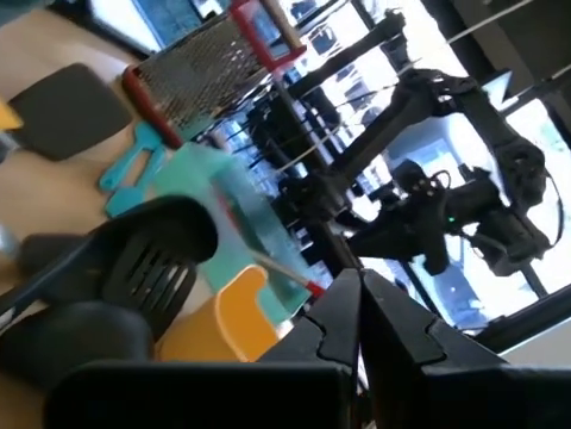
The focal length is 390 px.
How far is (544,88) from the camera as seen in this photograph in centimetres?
283.5

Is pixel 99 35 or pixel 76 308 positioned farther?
pixel 99 35

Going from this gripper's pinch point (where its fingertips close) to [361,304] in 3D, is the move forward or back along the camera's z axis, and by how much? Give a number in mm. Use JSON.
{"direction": "back", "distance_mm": 26}

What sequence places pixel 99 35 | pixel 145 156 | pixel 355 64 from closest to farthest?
pixel 145 156, pixel 99 35, pixel 355 64

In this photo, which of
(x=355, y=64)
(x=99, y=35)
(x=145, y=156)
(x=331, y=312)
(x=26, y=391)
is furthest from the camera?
(x=355, y=64)

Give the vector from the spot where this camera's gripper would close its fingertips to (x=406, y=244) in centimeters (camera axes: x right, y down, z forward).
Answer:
(13.6, 1.9, 37.8)

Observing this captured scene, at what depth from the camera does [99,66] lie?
565 millimetres

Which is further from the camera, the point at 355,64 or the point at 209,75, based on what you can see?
the point at 355,64

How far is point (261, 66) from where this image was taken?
57.1 cm

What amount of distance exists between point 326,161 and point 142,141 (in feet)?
1.837

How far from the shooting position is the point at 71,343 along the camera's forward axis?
0.775 feet

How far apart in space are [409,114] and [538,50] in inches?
119.91

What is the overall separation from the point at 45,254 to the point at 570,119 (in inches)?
139.81

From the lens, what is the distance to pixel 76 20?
22.57 inches

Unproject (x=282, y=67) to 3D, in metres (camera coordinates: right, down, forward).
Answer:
(-0.003, -0.220, 0.582)

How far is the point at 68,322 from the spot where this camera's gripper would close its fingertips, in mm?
207

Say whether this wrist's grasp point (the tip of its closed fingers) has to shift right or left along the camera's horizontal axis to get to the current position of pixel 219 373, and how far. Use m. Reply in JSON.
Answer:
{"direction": "left", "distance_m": 0.026}

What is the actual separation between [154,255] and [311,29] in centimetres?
350.1

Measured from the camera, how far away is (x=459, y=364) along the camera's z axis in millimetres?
56

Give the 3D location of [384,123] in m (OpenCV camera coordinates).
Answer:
(0.170, -0.155, 0.647)

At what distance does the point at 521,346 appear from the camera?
1.850 feet

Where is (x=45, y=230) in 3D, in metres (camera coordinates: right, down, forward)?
(-0.192, 0.013, 0.326)

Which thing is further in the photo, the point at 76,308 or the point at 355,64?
the point at 355,64

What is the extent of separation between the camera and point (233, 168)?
0.673 metres

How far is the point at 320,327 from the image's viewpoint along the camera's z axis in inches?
2.74

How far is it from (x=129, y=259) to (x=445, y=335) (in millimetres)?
336

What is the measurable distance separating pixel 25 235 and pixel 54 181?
0.073 metres
